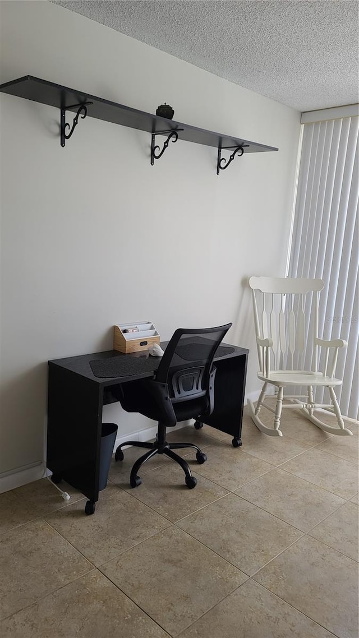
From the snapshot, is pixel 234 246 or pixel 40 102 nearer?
pixel 40 102

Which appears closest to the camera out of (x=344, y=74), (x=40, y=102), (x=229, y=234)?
(x=40, y=102)

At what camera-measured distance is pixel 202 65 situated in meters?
3.12

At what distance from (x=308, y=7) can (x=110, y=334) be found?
1947 millimetres

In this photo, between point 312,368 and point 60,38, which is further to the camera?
point 312,368

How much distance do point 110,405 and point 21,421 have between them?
607 millimetres

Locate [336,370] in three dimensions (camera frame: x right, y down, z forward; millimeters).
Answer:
(1252, 413, 3994)

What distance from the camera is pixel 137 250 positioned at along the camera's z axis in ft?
9.97

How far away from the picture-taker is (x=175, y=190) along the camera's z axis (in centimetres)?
319

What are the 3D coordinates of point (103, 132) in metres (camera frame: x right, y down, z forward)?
(-0.41, -1.01, 2.72)

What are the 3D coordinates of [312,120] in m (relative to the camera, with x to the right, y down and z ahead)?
(1.06, -1.58, 4.00)

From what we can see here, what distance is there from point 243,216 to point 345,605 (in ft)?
8.52

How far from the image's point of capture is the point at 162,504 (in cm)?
260

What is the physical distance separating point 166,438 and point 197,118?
7.01 ft

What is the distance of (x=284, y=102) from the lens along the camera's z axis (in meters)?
3.81

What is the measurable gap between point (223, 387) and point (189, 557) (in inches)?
56.0

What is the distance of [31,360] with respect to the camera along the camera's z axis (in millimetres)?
2615

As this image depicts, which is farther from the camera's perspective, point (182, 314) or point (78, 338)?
point (182, 314)

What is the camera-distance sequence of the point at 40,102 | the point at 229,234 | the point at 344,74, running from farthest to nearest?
the point at 229,234, the point at 344,74, the point at 40,102

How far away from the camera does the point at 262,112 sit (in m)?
3.73

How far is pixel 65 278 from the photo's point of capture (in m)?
2.68

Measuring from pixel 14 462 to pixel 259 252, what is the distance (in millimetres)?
2398

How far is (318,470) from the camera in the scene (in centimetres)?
309
